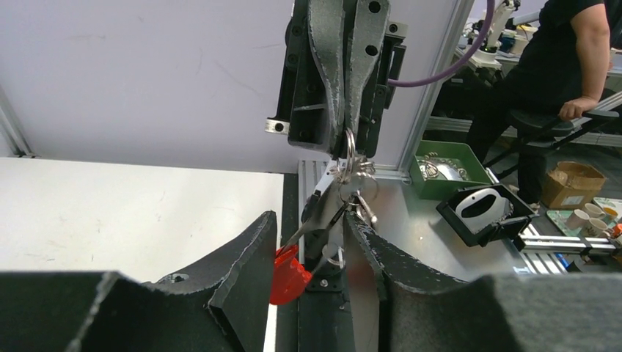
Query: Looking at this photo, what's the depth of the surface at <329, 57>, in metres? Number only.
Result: 0.175
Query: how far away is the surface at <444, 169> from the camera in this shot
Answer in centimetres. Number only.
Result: 92.6
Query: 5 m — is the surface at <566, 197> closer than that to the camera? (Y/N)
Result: Y.
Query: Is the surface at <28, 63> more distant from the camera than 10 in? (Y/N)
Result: Y.
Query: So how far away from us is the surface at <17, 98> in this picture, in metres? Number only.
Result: 0.724
